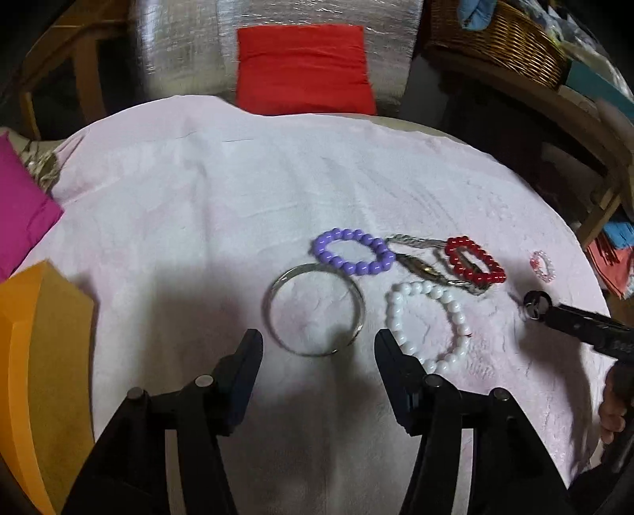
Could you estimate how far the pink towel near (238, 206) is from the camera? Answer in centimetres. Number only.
22
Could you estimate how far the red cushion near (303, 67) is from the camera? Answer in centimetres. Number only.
50
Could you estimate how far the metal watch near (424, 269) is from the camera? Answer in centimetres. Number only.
17
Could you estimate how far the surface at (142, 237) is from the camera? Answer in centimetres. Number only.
19
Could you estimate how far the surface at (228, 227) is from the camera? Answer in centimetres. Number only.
20
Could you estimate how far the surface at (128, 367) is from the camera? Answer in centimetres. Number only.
12
